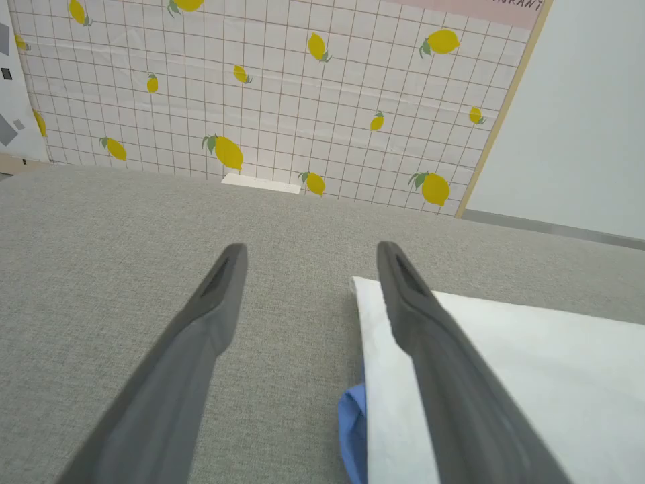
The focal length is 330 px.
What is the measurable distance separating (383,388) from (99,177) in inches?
16.09

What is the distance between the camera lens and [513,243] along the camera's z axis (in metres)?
0.418

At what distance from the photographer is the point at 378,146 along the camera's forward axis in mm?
887

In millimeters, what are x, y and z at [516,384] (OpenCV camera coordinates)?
(131, 96, 230)

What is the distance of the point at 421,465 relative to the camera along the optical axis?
0.169 meters

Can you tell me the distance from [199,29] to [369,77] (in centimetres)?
42.5

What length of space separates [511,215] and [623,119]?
40.5 cm

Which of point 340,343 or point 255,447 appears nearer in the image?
point 255,447

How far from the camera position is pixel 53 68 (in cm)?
79.5

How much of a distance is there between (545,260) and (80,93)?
110.8cm

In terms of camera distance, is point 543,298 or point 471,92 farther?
point 471,92

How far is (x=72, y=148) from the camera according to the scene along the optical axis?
3.031 ft

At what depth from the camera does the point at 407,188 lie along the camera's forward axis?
952mm

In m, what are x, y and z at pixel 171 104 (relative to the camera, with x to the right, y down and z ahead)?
(-0.408, -0.373, 0.843)

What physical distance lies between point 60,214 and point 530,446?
1.302ft

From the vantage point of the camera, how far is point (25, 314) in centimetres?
20.8

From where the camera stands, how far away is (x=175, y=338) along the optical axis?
74 millimetres

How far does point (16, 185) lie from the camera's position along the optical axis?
35.0cm

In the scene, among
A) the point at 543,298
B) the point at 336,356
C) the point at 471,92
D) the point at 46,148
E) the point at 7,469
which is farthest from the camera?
the point at 46,148

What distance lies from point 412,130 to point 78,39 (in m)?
0.891

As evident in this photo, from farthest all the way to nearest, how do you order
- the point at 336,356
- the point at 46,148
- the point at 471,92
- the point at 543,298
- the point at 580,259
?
the point at 46,148 → the point at 471,92 → the point at 580,259 → the point at 543,298 → the point at 336,356

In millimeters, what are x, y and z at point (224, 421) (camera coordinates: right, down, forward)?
(-55, 100, 182)

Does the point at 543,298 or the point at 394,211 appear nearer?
the point at 543,298
